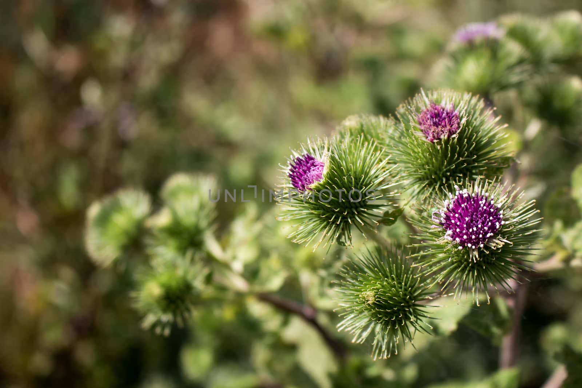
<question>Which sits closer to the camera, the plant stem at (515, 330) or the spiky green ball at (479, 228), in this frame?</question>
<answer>spiky green ball</answer>
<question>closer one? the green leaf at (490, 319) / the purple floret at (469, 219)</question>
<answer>purple floret</answer>
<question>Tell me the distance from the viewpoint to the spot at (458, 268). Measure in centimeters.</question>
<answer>18.2</answer>
